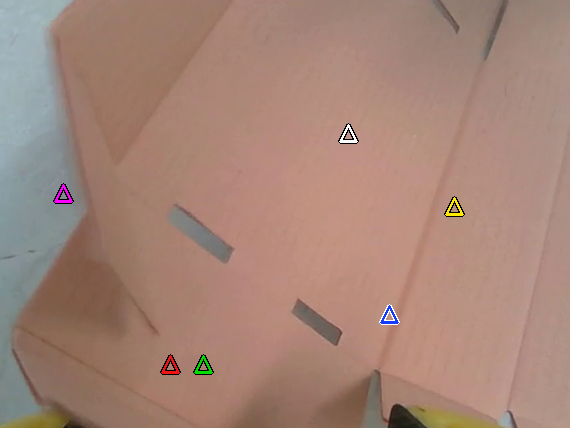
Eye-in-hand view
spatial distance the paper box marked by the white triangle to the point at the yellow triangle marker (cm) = 5
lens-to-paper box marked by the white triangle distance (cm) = 17
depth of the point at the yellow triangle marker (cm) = 19
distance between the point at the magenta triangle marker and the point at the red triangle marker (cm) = 11
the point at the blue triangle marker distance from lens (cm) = 16
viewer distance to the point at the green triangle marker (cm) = 12
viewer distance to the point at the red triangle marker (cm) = 11
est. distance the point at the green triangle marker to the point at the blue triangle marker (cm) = 7
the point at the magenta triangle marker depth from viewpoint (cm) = 19
